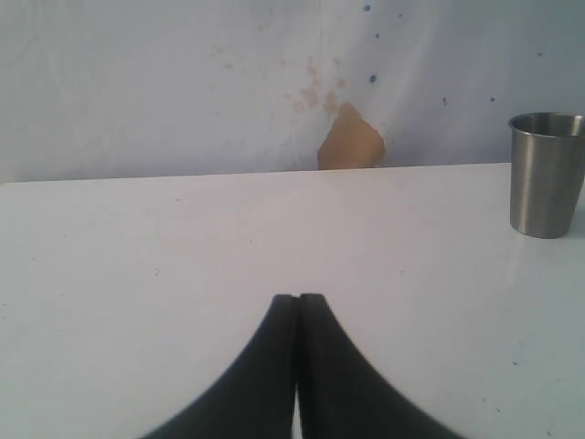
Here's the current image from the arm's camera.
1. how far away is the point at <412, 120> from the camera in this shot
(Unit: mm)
727 millimeters.
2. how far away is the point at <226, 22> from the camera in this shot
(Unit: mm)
678 millimeters.
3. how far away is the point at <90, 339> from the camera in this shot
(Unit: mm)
396 millimeters.
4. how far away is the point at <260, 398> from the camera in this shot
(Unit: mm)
70 millimeters.
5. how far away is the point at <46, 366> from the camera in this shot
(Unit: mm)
370 millimeters.
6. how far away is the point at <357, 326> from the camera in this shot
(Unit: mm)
387 millimeters.
